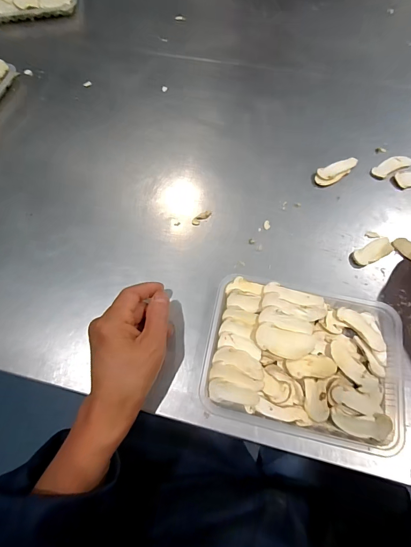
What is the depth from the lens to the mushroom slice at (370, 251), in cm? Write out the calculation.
Opposite edges: (354, 261), (390, 241)
Physical span parallel to the image plane ≈ 4.8 cm
Span in pixels = sqrt((390 - 354)^2 + (261 - 241)^2) = 41 px
Focal length ≈ 320 px
Distance = focal length * physical span / span in pixels = 320 * 4.8 / 41 = 37.5 cm
